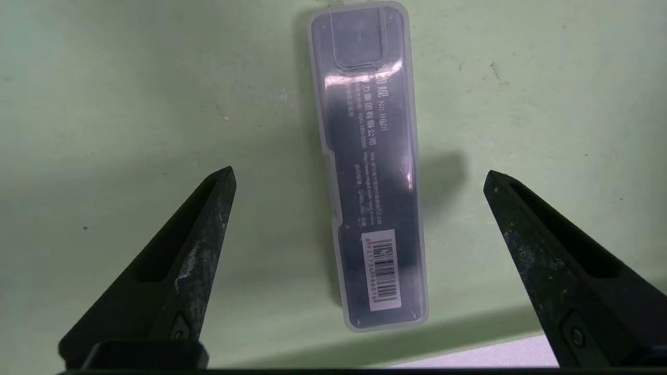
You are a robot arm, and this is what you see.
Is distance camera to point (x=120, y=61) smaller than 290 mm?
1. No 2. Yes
2. Yes
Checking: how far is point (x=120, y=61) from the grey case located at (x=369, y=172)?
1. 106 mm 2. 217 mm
1. 106 mm
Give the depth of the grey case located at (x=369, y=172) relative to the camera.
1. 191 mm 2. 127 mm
2. 127 mm
